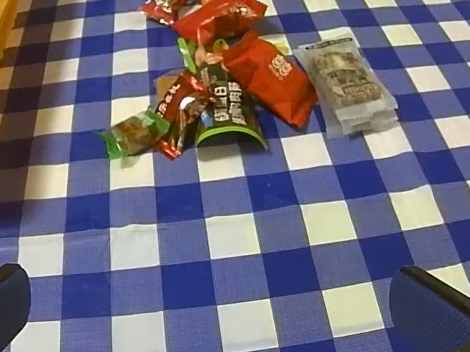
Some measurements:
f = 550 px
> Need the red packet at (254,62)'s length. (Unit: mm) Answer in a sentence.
A ruler laid along the red packet at (254,62) would read about 69mm.
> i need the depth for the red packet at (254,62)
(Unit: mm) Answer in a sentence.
In camera coordinates, the red packet at (254,62) has a depth of 357mm.
